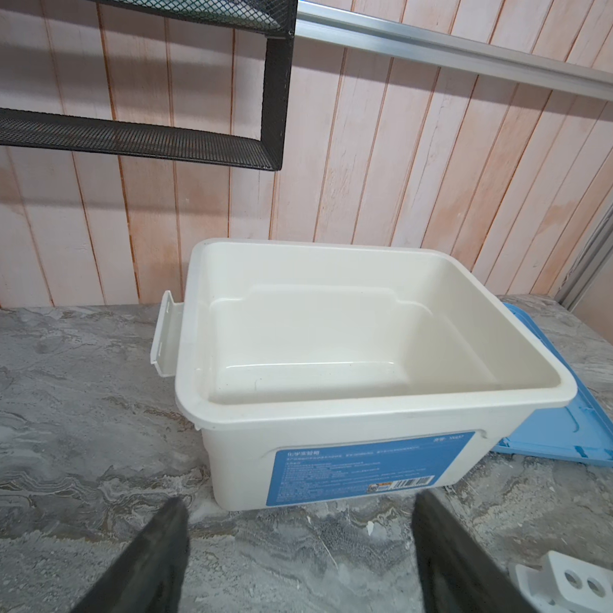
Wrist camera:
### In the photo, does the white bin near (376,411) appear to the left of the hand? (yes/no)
No.

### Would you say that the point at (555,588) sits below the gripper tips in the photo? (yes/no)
Yes.

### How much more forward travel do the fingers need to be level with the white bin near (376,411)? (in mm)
The approach-axis offset between the TCP and the white bin near (376,411) is 120 mm.

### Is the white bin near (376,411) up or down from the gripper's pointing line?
For pointing at the white bin near (376,411), the required vertical shift in the end effector's frame is down.

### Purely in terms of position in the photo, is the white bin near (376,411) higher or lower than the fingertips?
The white bin near (376,411) is higher in the photo.

